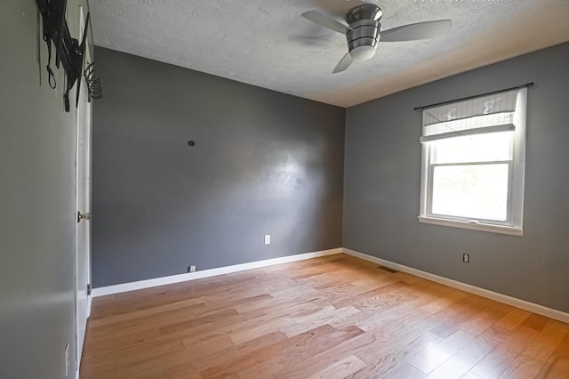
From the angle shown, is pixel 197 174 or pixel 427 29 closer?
pixel 427 29

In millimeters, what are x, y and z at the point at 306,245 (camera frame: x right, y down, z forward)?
(336, 870, 3973)

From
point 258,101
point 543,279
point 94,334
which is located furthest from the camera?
point 258,101

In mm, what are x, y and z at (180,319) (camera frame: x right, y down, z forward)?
(-879, 1096, 2170)

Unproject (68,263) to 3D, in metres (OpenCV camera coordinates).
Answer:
(-1.04, 0.36, 1.24)

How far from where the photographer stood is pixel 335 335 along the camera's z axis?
6.53 ft

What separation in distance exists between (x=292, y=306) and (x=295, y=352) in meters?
0.66

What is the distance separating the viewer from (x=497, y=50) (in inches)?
95.3

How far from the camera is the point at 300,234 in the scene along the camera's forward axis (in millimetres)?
3902

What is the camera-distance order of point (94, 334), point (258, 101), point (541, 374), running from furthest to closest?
point (258, 101) > point (94, 334) > point (541, 374)

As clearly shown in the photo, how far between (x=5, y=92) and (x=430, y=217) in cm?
362

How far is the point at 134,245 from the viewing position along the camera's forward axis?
269 centimetres

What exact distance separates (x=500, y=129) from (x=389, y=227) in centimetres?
170

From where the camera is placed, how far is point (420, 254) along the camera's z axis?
10.8 feet

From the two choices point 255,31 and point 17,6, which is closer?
point 17,6

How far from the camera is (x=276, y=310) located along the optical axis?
2375 millimetres

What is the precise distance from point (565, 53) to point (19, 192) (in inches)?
146

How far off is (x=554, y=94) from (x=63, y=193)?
3.70m

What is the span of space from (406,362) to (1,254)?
6.86ft

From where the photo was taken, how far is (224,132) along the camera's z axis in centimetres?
319

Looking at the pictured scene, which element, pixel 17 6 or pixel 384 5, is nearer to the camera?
pixel 17 6

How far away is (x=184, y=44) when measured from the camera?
2436 millimetres

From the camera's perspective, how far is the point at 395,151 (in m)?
3.60
